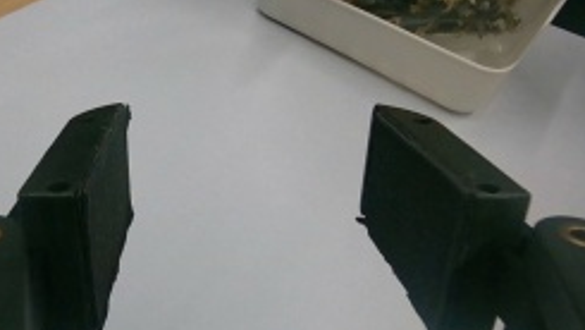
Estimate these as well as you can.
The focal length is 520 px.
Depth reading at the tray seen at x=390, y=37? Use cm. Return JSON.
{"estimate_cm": 41.6}
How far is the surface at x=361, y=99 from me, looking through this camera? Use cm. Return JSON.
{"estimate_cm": 42.4}
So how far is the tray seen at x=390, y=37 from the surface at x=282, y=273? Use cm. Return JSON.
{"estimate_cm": 21.8}
